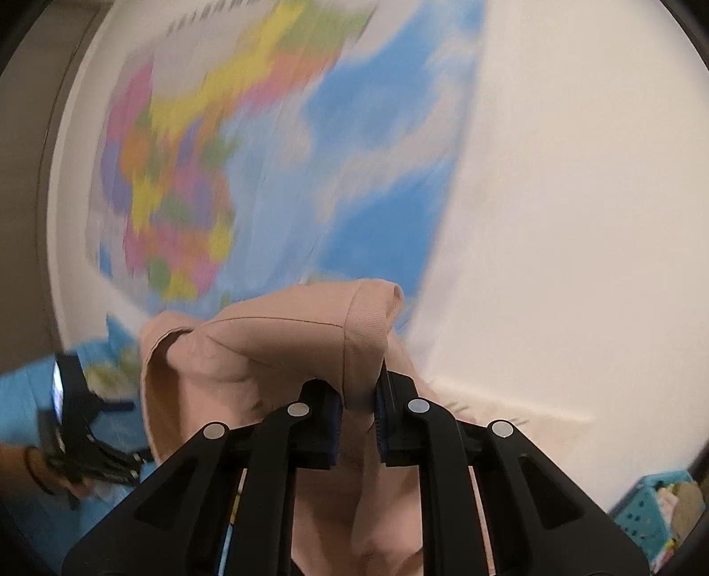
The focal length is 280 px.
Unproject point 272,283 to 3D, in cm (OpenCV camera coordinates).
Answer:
(-10.7, -0.6, 35.0)

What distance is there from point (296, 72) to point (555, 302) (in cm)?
43.0

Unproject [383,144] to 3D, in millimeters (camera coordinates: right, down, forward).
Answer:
(32, -157, 271)

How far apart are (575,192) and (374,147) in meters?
0.23

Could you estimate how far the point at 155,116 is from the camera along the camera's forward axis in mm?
388

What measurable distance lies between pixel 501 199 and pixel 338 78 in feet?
0.80

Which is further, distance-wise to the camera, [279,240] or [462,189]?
[279,240]

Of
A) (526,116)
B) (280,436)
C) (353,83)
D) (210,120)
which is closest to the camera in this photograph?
(280,436)

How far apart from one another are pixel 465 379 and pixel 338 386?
0.24 m

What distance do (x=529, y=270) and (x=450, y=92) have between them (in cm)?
21.3

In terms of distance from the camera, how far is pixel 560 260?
23.0 centimetres

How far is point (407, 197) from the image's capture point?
0.904ft

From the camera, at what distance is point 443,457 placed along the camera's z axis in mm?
53

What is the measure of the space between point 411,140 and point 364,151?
5.4cm

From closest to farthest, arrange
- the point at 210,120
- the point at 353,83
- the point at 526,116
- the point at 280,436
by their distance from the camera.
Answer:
the point at 280,436, the point at 526,116, the point at 353,83, the point at 210,120

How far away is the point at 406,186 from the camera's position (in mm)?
273

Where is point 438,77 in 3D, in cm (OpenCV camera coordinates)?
(9.6, -24.0, 23.4)

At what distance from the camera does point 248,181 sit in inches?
13.16

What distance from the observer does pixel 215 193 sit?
1.177 ft

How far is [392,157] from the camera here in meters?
0.27

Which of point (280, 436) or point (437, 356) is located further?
point (437, 356)

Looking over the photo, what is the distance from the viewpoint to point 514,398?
0.876 ft

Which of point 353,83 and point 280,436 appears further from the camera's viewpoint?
point 353,83
